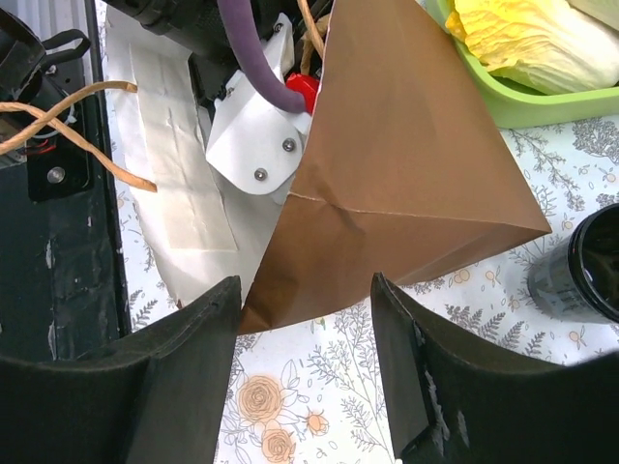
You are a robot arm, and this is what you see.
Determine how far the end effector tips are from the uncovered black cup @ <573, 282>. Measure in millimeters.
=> 223mm
